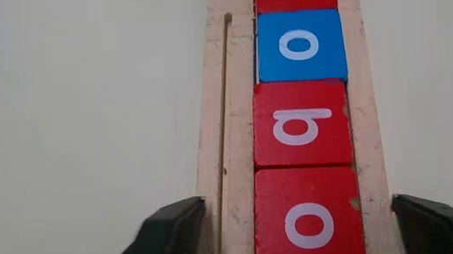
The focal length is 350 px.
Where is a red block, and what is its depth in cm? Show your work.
Pixel: (309, 223)
Edge pixels: (255, 221), (360, 219)
Span in the image = √((360 - 255)² + (221 - 219)²) = 105 px
Physical span ≈ 2.8 cm
Distance = focal length × physical span / span in the image = 350 × 2.8 / 105 = 9.3 cm
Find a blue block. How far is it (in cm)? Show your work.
Pixel: (291, 53)
Edge pixels: (258, 46), (344, 45)
Span in the image = √((344 - 258)² + (46 - 45)²) = 86 px
Physical span ≈ 2.8 cm
Distance = focal length × physical span / span in the image = 350 × 2.8 / 86 = 11.4 cm
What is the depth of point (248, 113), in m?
0.112
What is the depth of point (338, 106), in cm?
10.5
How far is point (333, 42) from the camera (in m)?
0.114
